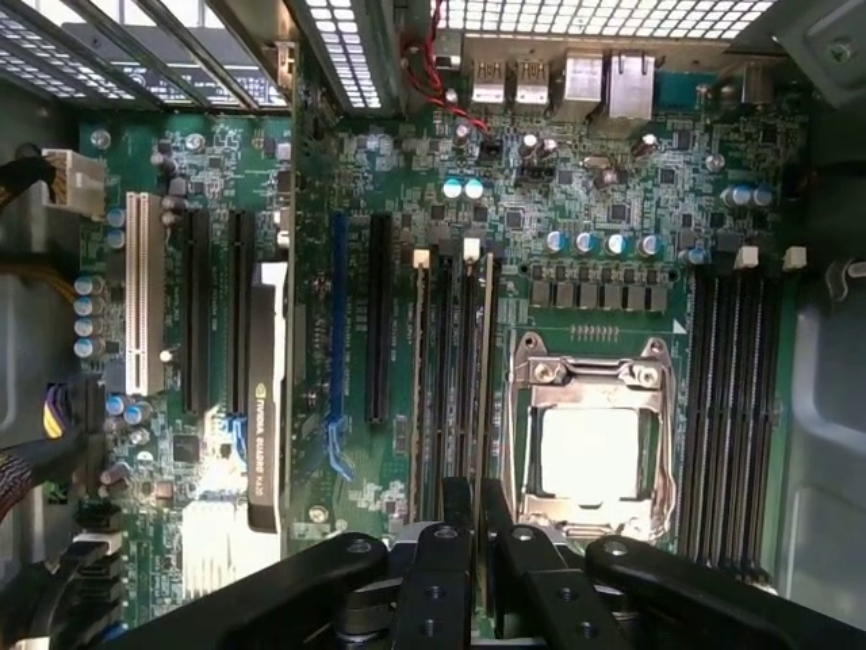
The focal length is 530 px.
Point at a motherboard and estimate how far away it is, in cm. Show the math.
Position in the image: (482, 324)
Endpoints: (82, 357), (790, 327)
Size in pixels = sqrt((790 - 82)**2 + (357 - 327)**2) = 709 px
Physical size ~ 31.5 cm
Depth = focal length * physical size / size in pixels = 530 * 31.5 / 709 = 23.5 cm
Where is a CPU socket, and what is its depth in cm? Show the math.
Position in the image: (600, 440)
Endpoints: (528, 436), (671, 436)
Size in pixels = 671 - 528 = 143 px
Physical size ~ 6.5 cm
Depth = focal length * physical size / size in pixels = 530 * 6.5 / 143 = 24.1 cm
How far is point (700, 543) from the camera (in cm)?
24.3
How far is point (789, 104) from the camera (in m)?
0.23
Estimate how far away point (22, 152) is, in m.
0.21
